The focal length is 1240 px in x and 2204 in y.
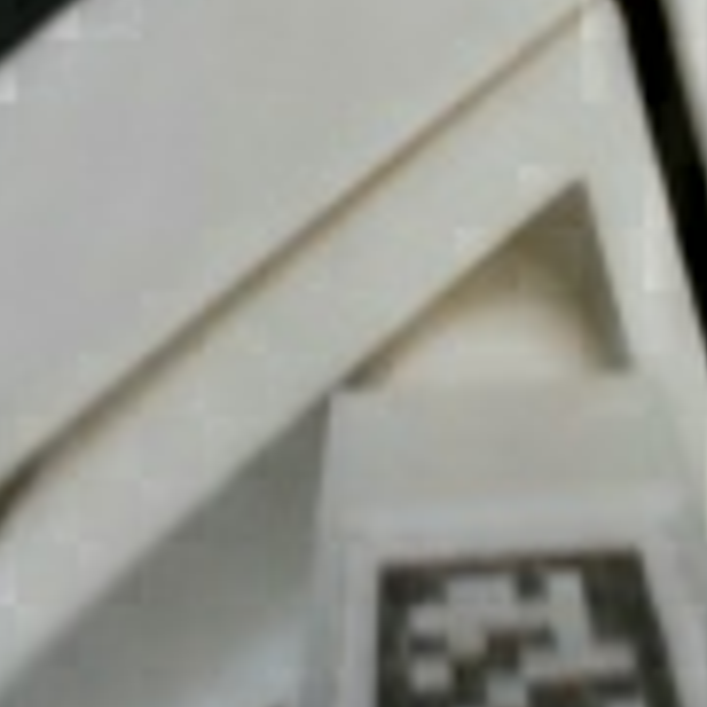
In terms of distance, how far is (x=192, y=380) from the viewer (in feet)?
0.427

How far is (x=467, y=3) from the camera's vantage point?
11.8 centimetres

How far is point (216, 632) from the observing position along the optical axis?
6.16 inches

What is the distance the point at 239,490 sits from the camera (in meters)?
0.153

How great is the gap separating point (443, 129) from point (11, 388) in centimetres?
4.6

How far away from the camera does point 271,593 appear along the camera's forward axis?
155mm

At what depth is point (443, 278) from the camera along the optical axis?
0.127 metres

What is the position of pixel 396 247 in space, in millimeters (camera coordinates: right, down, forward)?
(4, -6, 125)

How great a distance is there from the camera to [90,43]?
4.88 inches

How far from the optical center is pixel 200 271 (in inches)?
4.97

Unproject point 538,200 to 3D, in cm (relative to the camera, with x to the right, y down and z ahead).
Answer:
(1.9, -0.9, 12.4)

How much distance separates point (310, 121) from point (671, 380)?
40 millimetres

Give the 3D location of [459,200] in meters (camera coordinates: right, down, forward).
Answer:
(0.011, -0.009, 0.124)

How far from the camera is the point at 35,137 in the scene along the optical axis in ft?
0.414
